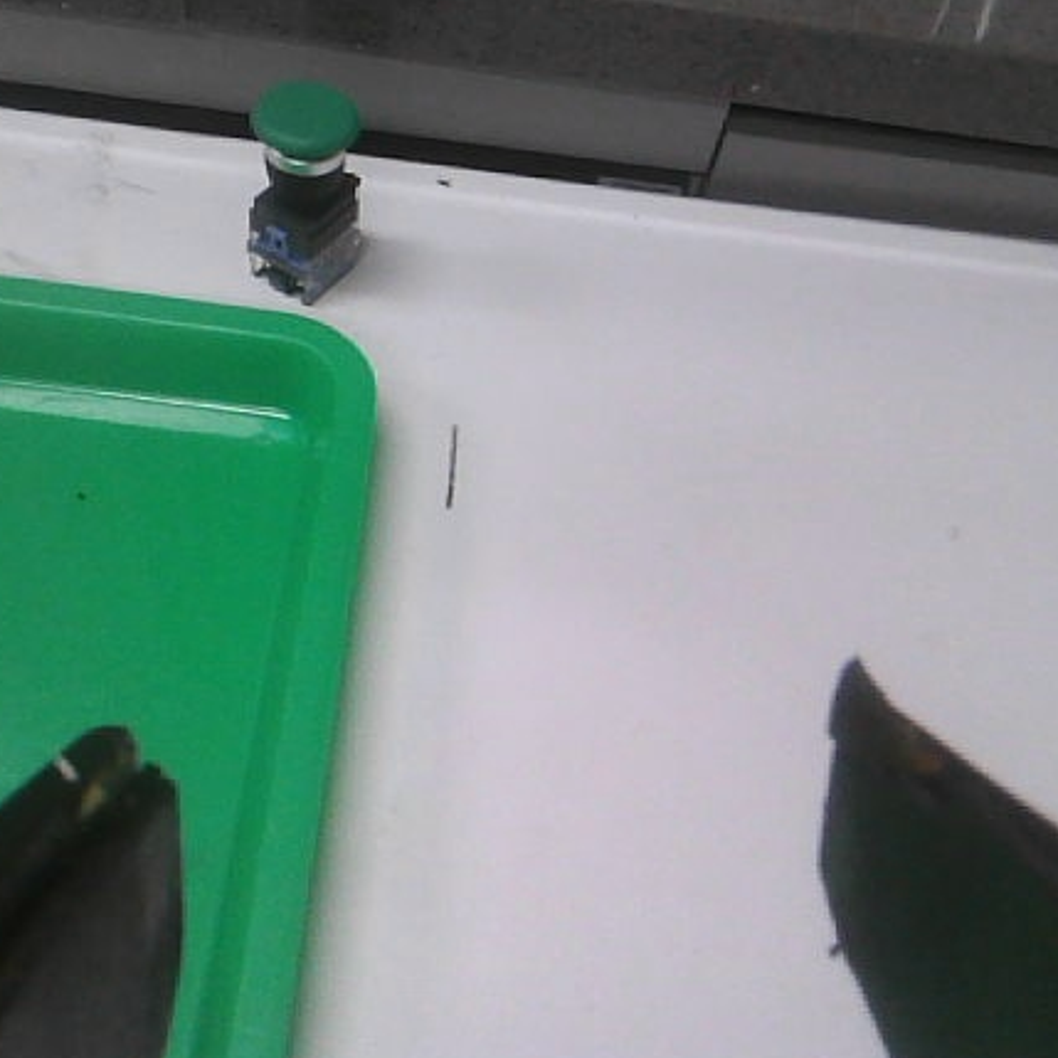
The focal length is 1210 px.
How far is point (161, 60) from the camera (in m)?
0.506
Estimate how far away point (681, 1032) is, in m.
0.332
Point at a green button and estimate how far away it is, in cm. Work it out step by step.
Pixel: (304, 119)
Edge pixels: (252, 120), (358, 120)
Apparent size = 358 − 252 = 106 px
Real size ≈ 3.7 cm
Depth = focal length × real size / apparent size = 1210 × 3.7 / 106 = 42.2 cm
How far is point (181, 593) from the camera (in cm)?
39.0
